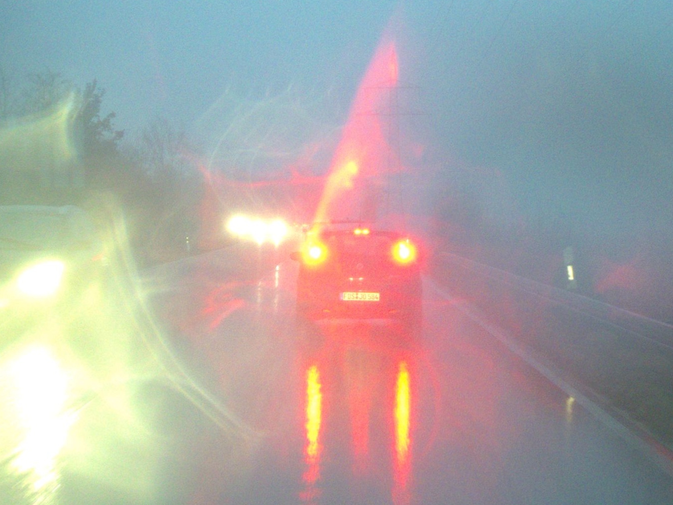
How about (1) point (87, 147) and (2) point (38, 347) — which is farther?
(1) point (87, 147)

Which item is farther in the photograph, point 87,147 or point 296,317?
point 87,147

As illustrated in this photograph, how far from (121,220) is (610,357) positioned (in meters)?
7.57

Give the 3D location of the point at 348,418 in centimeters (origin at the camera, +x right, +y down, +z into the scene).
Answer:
(15, 206, 2163)

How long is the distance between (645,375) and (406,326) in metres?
5.67

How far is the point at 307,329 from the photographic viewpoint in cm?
2163

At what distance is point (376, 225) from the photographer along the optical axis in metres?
22.2

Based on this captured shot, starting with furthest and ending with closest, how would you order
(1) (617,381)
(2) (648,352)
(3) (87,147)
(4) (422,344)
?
(3) (87,147) > (4) (422,344) > (2) (648,352) > (1) (617,381)

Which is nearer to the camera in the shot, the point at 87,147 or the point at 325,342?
the point at 325,342

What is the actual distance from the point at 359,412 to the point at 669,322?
638 centimetres

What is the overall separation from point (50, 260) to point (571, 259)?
6.89 metres

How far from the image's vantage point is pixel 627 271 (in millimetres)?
22113

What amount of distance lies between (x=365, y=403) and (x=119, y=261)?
4015 mm

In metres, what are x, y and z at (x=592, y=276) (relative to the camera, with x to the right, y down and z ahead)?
(3.32, 0.31, 22.24)

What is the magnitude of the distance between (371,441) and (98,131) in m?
26.5

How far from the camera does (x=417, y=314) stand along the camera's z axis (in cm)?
2169

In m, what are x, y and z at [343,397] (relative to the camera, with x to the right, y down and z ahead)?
(0.08, 1.80, 21.49)

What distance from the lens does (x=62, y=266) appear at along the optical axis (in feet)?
75.4

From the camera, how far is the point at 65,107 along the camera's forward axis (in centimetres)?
4641

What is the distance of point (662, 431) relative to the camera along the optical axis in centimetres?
1274

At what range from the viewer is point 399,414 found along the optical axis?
21.6m

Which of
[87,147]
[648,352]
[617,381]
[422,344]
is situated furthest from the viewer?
[87,147]

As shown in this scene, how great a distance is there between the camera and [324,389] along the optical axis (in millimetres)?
21421
